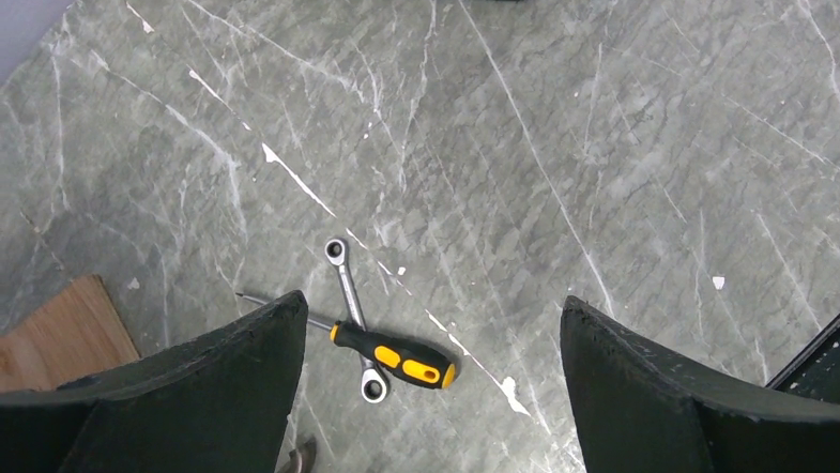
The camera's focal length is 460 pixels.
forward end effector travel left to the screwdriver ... 7 centimetres.
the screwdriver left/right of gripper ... Left.
